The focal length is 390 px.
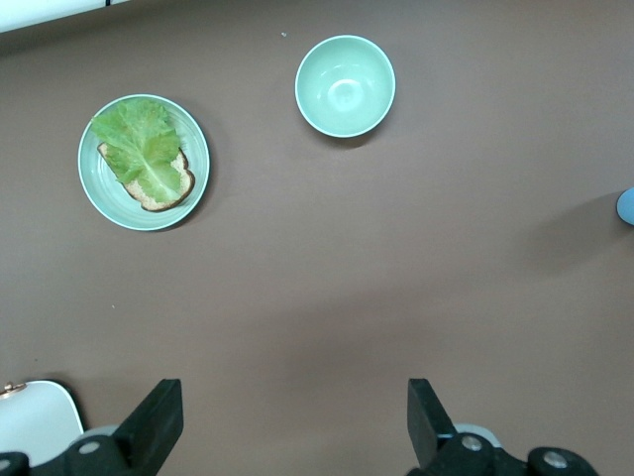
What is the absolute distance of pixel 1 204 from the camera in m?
0.605

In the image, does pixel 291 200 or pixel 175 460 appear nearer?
pixel 291 200

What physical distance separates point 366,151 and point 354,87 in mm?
91

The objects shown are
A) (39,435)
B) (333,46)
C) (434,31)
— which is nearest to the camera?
(333,46)

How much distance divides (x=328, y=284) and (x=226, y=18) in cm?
42.7

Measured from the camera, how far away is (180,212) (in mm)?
577

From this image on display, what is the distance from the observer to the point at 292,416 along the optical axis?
60.7 centimetres

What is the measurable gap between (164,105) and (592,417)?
799mm

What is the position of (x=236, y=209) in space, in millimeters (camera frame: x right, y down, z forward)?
(-128, -50, 588)

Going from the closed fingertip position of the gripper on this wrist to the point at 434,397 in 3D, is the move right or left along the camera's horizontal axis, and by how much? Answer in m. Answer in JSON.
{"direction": "right", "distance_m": 0.050}

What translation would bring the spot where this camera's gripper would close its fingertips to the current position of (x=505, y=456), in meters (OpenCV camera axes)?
(0.061, -0.003, -0.060)

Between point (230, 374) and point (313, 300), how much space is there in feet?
0.586

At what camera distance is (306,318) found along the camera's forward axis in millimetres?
594

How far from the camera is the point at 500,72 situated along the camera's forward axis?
55.4 centimetres

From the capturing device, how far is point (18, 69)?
1.932 ft

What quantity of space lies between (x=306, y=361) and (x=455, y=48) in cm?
51.9

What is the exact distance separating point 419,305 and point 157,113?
48.2 cm

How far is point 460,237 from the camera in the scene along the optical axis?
1.884 feet

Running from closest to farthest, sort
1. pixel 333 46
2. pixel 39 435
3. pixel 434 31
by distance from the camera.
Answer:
pixel 333 46, pixel 434 31, pixel 39 435

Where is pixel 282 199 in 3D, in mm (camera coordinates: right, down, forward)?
(-57, -64, 583)

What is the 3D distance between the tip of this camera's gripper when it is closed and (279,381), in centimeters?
47.0

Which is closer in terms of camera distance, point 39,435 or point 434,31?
point 434,31

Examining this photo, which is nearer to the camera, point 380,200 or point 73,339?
point 380,200

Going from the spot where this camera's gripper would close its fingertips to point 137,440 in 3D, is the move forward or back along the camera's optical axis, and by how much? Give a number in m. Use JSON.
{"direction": "back", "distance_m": 0.049}

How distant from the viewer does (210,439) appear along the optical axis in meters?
0.617

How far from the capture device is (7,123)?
0.595 meters

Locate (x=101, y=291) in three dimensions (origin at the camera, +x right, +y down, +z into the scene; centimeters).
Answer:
(-34.9, 7.8, 60.8)
